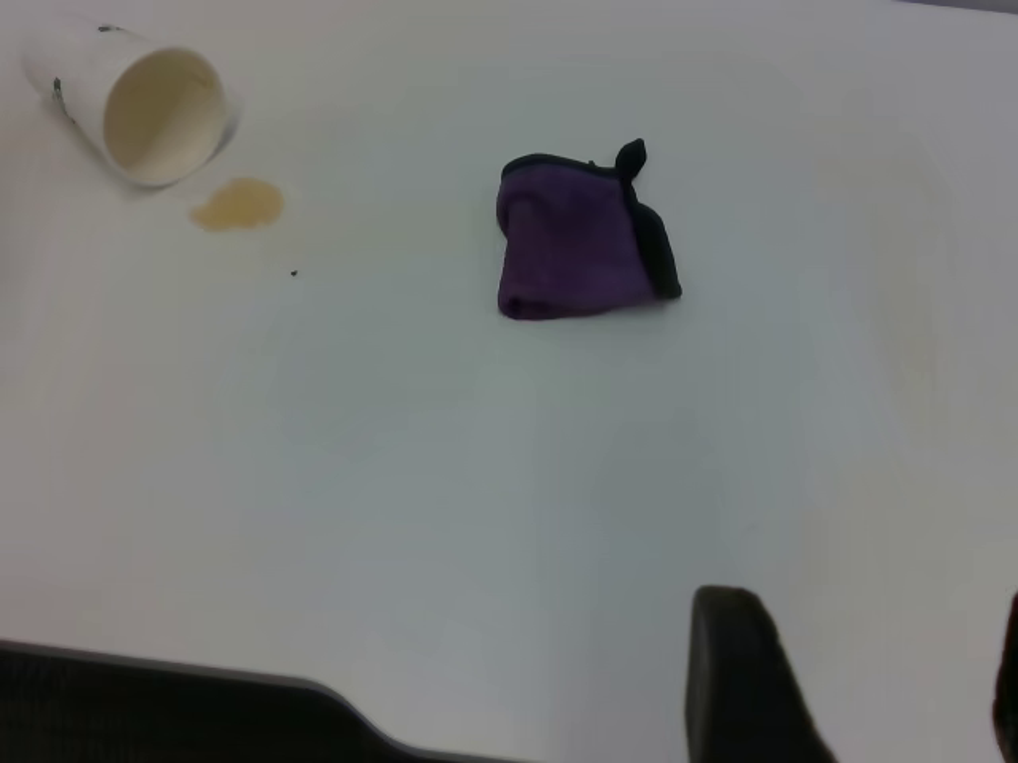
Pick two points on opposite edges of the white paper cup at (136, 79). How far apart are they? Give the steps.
True size ~ 7.7 cm
Edges: (83, 133), (170, 46)
Size in pixels = sqrt((170 - 83)**2 + (133 - 46)**2) = 123 px
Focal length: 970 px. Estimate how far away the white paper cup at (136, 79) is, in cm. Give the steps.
Distance = focal length * true size / size in pixels = 970 * 7.7 / 123 = 60.7 cm
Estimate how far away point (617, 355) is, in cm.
57.3
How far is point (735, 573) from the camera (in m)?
0.502
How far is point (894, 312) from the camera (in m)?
0.594
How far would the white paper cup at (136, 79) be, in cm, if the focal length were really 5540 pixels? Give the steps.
Distance = focal length * true size / size in pixels = 5540 * 7.7 / 123 = 346.8 cm
